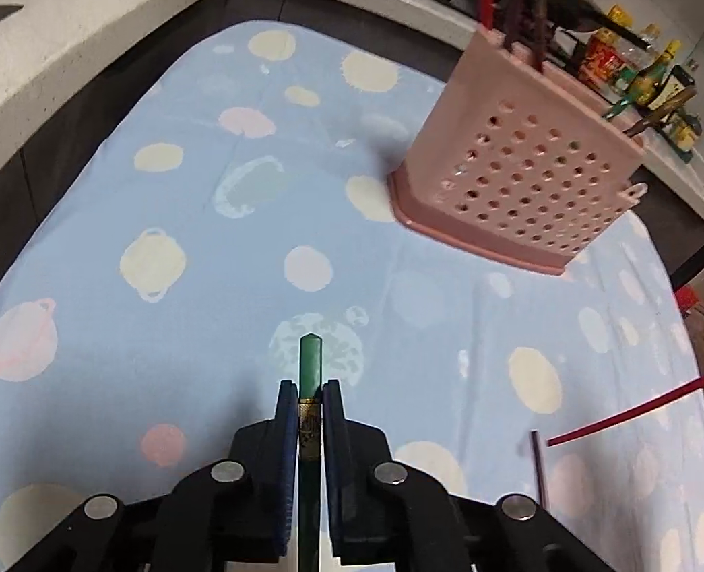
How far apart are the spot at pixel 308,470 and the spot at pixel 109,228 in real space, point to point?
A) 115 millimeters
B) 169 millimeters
B)
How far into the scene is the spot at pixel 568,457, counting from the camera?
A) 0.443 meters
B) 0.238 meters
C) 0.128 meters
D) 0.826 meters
B)
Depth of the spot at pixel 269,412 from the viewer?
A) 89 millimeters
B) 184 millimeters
B)
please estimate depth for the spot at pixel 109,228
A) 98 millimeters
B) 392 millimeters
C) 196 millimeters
C)
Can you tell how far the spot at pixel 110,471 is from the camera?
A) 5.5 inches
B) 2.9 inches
A)
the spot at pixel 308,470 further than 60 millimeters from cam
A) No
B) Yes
B)
